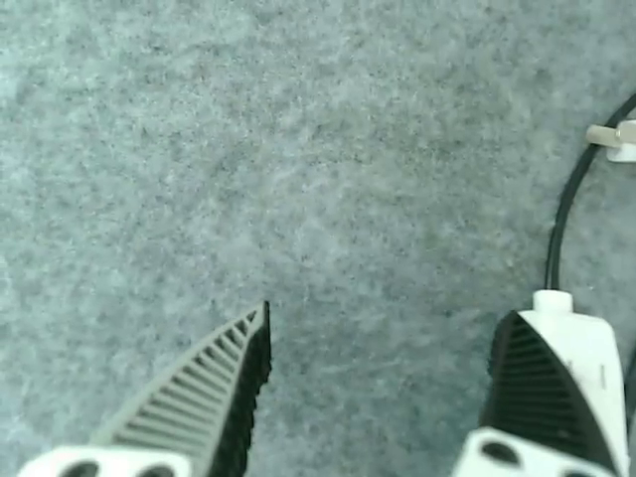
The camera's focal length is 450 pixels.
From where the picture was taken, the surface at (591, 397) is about 5.2in away.
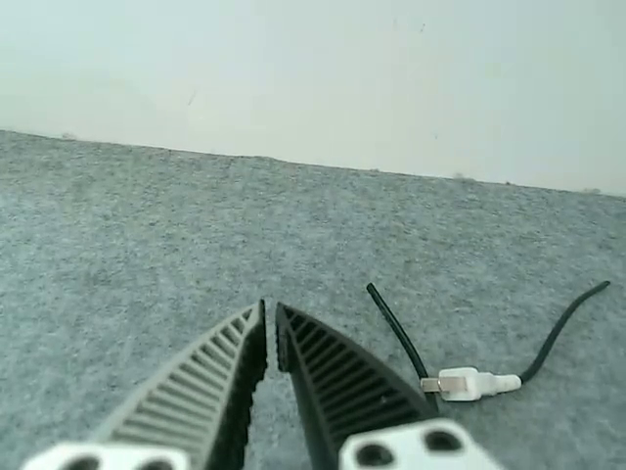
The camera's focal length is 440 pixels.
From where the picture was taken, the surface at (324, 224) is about 13.5in away.
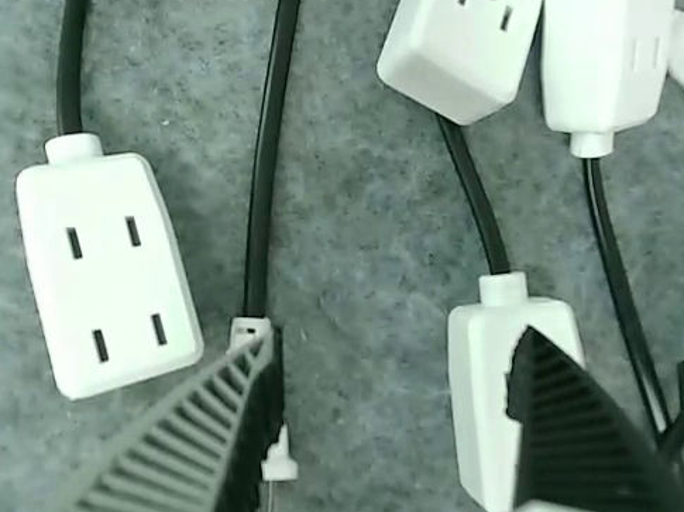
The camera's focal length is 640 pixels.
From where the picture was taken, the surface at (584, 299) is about 7.0in away.
